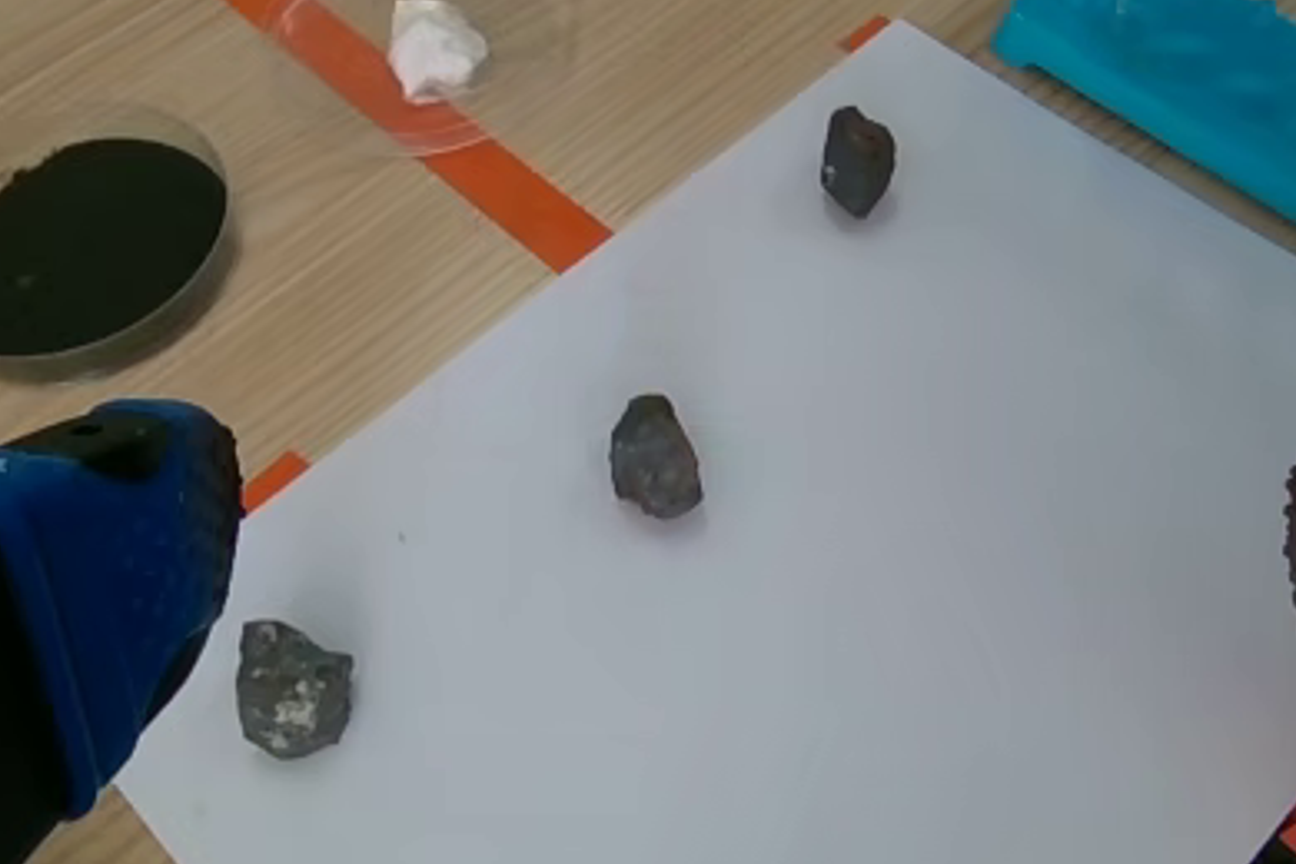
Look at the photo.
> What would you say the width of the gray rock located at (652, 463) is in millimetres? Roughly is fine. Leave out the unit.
20
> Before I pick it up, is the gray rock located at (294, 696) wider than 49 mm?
Nope
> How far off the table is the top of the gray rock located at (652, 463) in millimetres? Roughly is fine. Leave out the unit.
21
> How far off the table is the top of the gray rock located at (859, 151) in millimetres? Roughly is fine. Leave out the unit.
21
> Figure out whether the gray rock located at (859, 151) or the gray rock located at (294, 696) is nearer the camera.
gray rock located at (294, 696)
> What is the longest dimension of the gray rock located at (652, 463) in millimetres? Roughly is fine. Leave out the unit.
28
